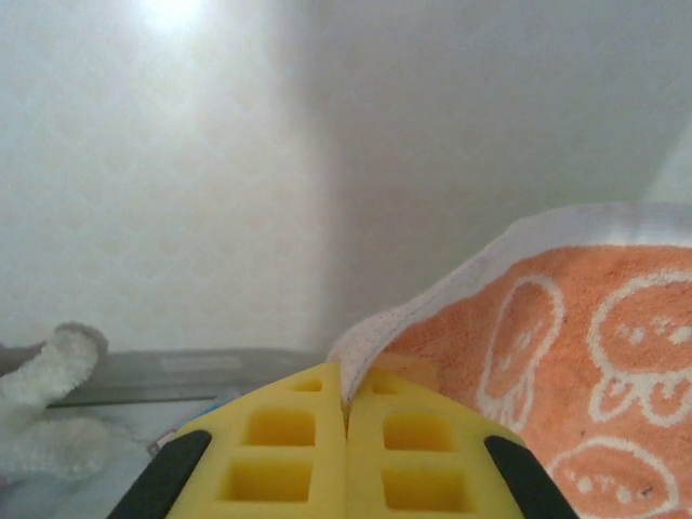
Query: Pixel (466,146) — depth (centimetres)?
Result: about 44 centimetres
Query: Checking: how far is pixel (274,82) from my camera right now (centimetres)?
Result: about 38 centimetres
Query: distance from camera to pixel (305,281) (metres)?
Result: about 0.54 metres
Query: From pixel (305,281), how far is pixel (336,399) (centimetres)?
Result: about 47 centimetres
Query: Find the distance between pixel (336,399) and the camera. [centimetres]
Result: about 8 centimetres
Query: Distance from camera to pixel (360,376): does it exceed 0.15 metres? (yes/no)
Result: no
